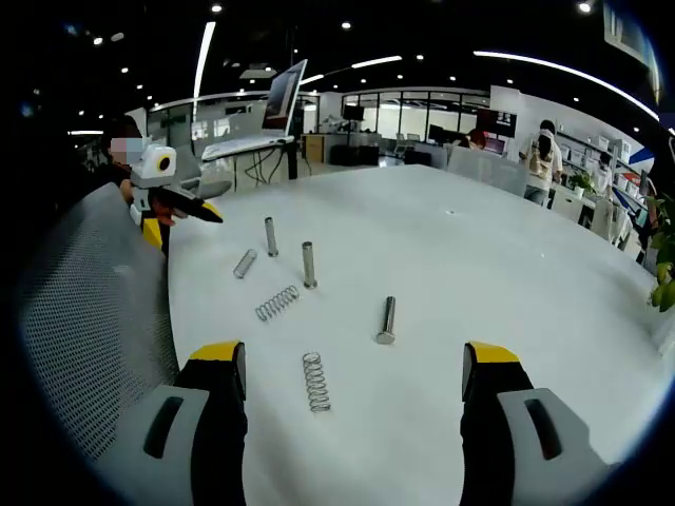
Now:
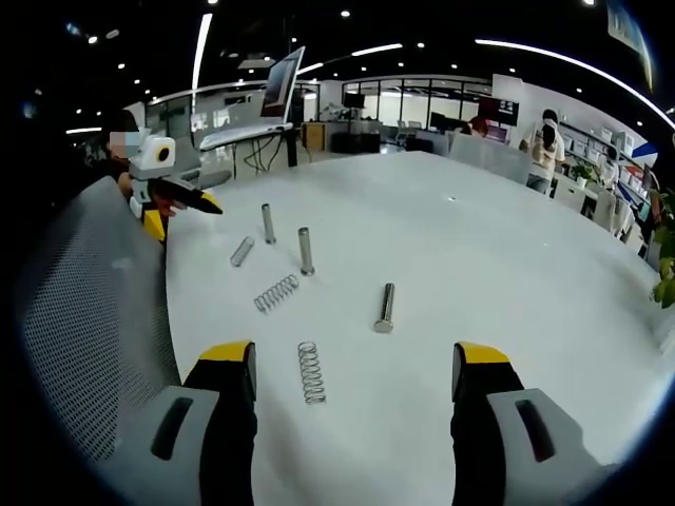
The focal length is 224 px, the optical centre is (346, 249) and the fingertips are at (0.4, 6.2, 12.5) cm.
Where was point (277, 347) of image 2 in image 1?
[281, 356]
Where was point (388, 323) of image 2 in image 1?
[390, 334]
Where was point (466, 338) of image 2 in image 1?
[476, 339]
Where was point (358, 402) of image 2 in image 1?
[362, 410]
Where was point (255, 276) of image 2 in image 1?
[257, 287]
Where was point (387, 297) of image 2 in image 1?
[388, 309]
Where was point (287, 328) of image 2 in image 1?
[290, 338]
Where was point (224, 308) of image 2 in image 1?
[226, 317]
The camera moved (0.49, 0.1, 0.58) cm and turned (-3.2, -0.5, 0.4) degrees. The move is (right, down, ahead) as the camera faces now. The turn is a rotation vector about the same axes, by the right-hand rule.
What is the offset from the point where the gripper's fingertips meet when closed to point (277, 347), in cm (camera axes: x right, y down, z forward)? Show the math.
In image 1: (281, 356)
Lens distortion: too large to triangulate
Estimated depth ≈ 17.5 cm
Right of the camera ≈ -5.9 cm
Down from the camera ≈ 8.5 cm
From the fingertips = (right, down, depth) - fingertips = (-5.9, 8.5, 17.5) - (0.4, 6.2, 12.5) = (-6.3, 2.3, 5.0) cm
Would closing now pinch that exact spot? no
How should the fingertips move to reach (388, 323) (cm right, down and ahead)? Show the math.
In image 1: (390, 334)
Lens distortion: small
Corrected for the turn = (390, 334) rotated by (3.2, 0.5, -0.4) degrees = (392, 320)
Shift in x = 392 - 388 = 4 px, too small to triangulate
Estimated depth ≈ 18.8 cm
Right of the camera ≈ 3.7 cm
Down from the camera ≈ 6.5 cm
From the fingertips = (right, down, depth) - fingertips = (3.7, 6.5, 18.8) - (0.4, 6.2, 12.5) = (3.3, 0.3, 6.3) cm
Would closing now pinch that exact spot? no
